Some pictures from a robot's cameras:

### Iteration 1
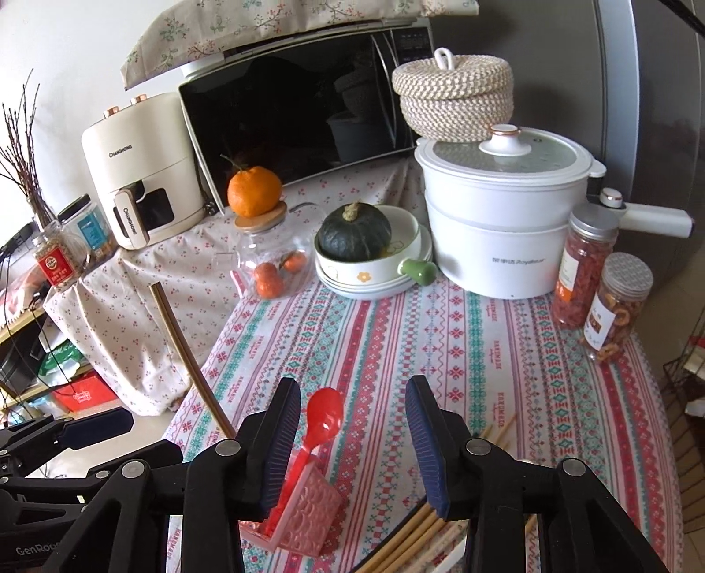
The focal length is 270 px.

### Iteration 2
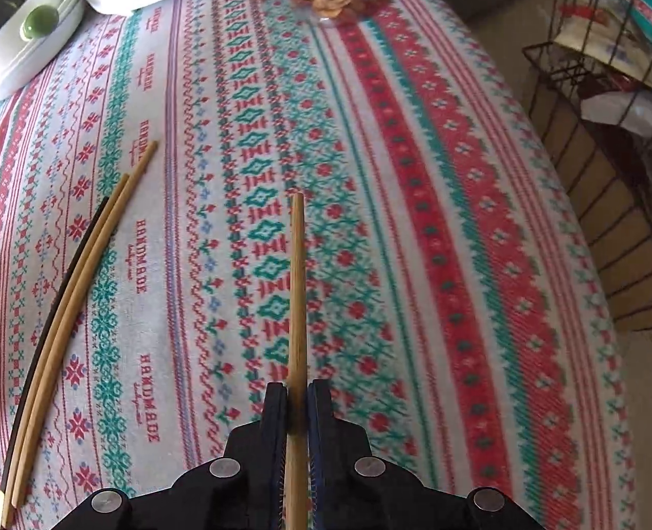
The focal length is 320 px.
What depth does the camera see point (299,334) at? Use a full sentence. Point (299,334) has a depth from the camera of 131 mm.
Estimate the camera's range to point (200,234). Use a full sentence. The camera is separated from point (200,234) by 174 mm.
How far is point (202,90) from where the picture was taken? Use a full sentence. From where the picture was taken, point (202,90) is about 207 mm away.
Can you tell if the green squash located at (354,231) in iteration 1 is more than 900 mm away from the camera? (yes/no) no
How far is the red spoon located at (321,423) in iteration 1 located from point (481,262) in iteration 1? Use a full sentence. Between the red spoon located at (321,423) in iteration 1 and point (481,262) in iteration 1, the distance is 281 mm.
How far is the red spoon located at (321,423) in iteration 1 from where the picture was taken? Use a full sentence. The estimated depth of the red spoon located at (321,423) in iteration 1 from the camera is 190 mm.
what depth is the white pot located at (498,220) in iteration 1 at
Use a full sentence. The white pot located at (498,220) in iteration 1 is at a depth of 325 mm.
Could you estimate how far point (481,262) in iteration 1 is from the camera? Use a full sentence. The camera sees point (481,262) in iteration 1 at a depth of 374 mm.
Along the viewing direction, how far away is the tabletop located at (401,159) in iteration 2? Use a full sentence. The distance from the camera to the tabletop located at (401,159) in iteration 2 is 167 mm.
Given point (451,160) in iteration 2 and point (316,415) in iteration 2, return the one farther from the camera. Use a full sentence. Comparing point (316,415) in iteration 2 and point (451,160) in iteration 2, the more distant object is point (451,160) in iteration 2.
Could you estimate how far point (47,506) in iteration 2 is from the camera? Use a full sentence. Measured from the camera, point (47,506) in iteration 2 is 138 mm away.
